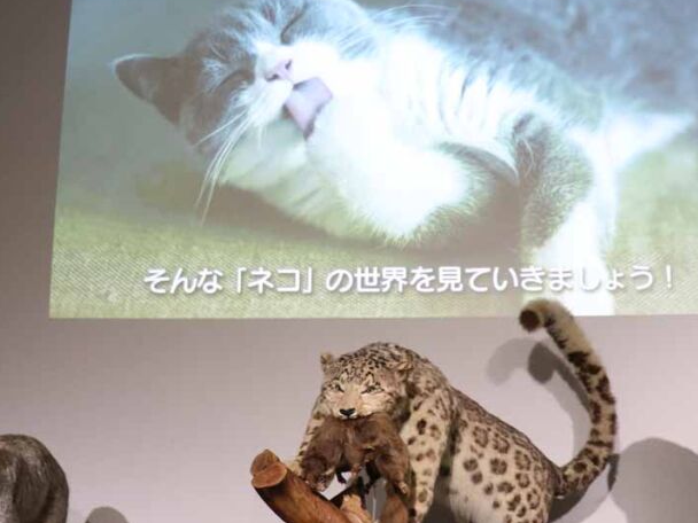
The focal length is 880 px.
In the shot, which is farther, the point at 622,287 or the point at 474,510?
the point at 622,287

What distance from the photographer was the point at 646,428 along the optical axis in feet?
10.0

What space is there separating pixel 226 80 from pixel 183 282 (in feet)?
2.65

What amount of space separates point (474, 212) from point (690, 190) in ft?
2.67

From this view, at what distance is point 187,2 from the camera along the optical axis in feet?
11.8

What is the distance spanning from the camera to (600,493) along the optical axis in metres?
3.03

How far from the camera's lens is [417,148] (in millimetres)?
3341

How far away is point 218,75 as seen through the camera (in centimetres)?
351

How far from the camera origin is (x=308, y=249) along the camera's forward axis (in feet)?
10.9

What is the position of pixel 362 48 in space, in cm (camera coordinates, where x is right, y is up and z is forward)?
(5, 83, 345)

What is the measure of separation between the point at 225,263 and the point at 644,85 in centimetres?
173

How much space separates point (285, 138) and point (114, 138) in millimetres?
667

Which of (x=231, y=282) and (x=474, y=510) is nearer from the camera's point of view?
(x=474, y=510)

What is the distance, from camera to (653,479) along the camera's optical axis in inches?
119

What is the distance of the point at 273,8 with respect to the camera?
3.56 m

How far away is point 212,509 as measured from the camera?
3.20 m

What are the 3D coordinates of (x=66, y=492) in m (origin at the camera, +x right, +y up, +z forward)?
(-0.88, -0.72, 2.89)

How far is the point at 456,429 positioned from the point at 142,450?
1259mm

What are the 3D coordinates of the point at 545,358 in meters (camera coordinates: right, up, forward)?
(0.71, -0.35, 3.14)

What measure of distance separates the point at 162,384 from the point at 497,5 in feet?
6.33

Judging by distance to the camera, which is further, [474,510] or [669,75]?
[669,75]
